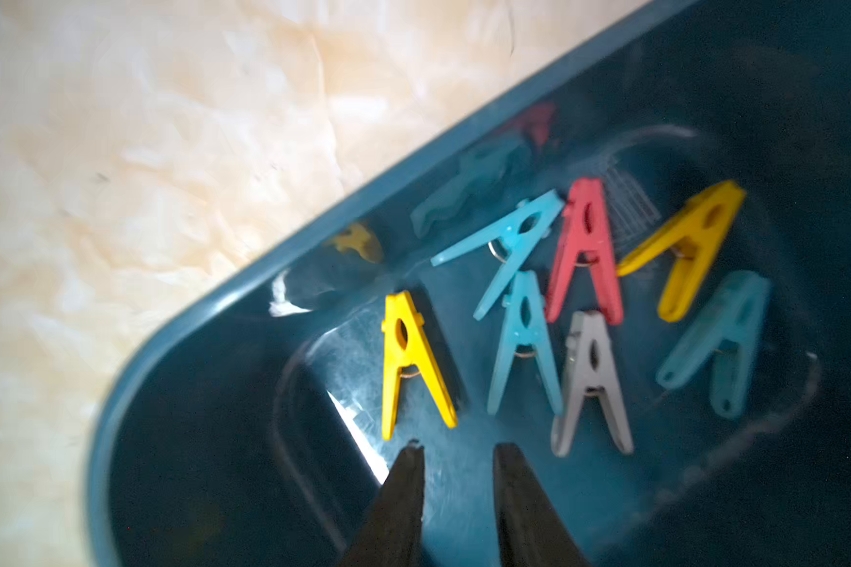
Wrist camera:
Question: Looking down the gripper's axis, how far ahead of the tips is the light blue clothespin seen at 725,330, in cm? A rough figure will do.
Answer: About 5 cm

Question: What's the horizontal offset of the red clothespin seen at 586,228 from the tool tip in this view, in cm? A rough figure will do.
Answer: Right: 5 cm

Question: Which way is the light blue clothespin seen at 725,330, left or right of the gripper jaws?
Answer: Right

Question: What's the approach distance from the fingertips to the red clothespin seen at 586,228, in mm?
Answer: About 72 mm

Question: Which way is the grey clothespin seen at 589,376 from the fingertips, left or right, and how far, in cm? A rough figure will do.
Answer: Right: 5 cm

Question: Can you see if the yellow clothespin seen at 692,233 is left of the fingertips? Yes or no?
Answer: No

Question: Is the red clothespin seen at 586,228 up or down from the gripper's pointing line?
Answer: Up

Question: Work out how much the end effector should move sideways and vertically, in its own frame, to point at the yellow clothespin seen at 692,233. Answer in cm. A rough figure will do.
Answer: Right: 10 cm, up: 5 cm

